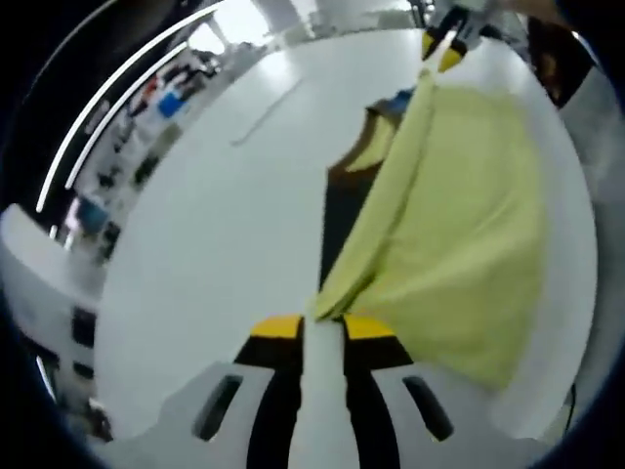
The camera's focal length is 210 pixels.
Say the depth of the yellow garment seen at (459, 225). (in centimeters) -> 14.7 cm
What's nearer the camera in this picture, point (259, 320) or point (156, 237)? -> point (259, 320)
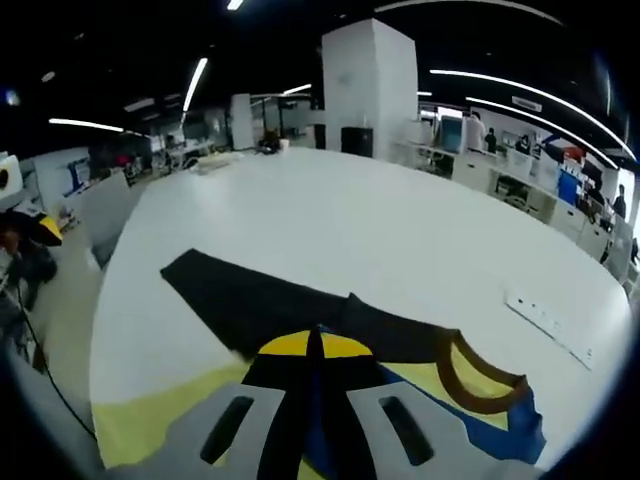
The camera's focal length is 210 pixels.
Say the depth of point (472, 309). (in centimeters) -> 22.2 cm
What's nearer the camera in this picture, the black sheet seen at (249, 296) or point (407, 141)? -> the black sheet seen at (249, 296)
